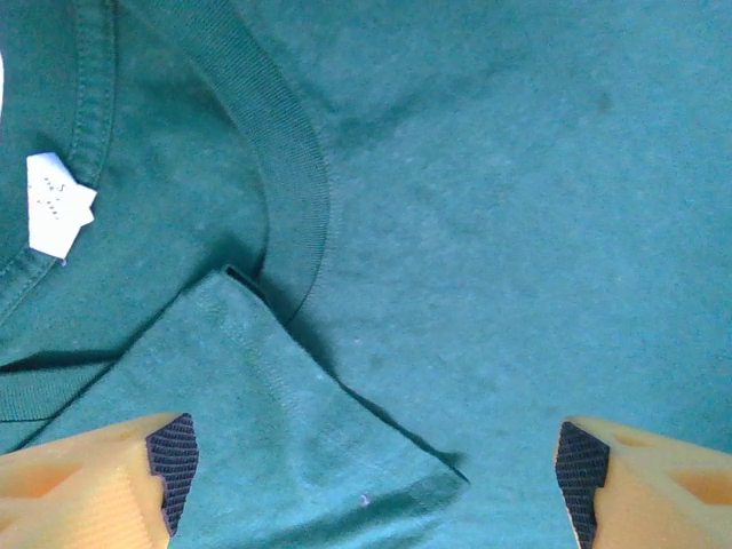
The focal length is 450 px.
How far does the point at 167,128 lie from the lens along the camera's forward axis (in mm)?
155

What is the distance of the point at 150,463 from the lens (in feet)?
0.254

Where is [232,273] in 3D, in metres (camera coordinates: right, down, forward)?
(-0.053, 0.000, 0.179)

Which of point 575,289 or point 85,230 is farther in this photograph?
point 575,289

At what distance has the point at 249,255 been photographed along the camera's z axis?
0.179 metres

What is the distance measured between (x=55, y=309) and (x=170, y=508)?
0.116 metres

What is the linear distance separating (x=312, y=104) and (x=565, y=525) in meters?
0.315

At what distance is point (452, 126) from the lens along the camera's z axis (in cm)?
18.6

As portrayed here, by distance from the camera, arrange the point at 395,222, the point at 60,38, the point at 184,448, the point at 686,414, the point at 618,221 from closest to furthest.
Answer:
the point at 184,448 → the point at 60,38 → the point at 395,222 → the point at 618,221 → the point at 686,414

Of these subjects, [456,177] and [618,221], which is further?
[618,221]

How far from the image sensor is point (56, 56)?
14.0 cm

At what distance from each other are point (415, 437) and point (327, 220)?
0.423 feet

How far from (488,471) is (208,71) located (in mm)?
251

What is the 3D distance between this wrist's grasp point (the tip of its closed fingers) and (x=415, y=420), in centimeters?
14.8

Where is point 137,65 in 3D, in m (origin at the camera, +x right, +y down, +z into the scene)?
(-0.076, -0.069, 0.146)

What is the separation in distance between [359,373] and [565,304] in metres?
0.116

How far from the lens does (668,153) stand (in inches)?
8.87

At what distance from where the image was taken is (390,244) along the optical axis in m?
0.196

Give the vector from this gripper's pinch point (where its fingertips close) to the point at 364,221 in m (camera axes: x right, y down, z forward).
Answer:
(-0.002, -0.056, 0.096)

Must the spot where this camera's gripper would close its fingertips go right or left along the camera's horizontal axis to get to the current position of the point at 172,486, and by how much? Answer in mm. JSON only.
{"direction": "left", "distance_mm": 39}

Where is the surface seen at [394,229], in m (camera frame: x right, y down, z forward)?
(0.012, -0.019, 0.194)

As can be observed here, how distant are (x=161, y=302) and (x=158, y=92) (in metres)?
0.078

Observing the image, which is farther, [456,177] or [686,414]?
[686,414]

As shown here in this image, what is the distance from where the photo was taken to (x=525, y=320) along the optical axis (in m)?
0.233

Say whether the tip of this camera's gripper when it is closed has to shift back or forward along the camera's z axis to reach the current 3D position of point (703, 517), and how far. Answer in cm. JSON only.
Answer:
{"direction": "back", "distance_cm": 3.8}

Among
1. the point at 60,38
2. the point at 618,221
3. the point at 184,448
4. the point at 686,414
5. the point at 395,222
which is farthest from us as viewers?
the point at 686,414

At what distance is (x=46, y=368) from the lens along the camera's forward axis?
0.558 ft
